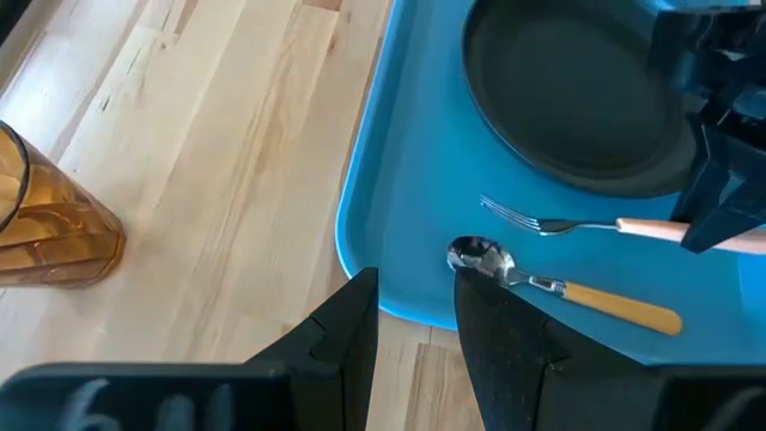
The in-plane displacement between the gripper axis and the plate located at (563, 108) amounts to 6.1 in right and 1.2 in up.
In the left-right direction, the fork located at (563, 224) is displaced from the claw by 5.5 in right.
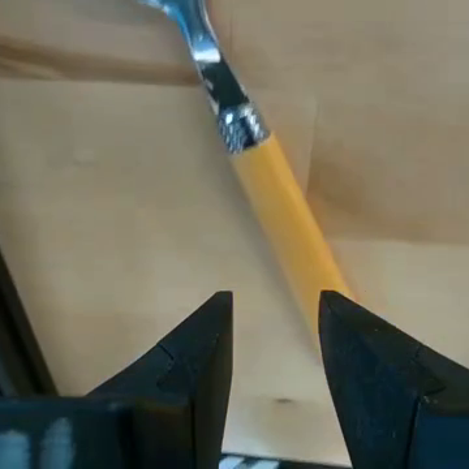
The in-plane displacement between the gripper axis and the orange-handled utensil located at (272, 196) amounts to 0.1 in left and 1.0 in up.
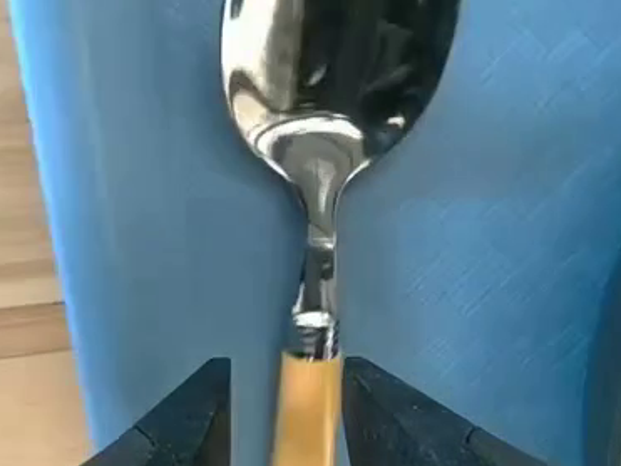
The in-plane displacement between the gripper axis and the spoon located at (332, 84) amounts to 0.2 in right and 2.2 in up.
